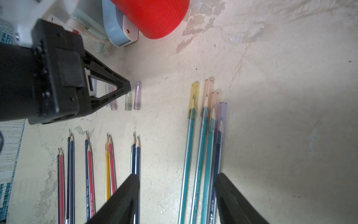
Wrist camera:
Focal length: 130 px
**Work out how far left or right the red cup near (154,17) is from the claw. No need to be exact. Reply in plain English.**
The side-to-side move that centers the gripper on the red cup near (154,17) is 4 cm left.

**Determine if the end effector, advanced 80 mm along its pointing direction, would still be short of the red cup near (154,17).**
Yep.

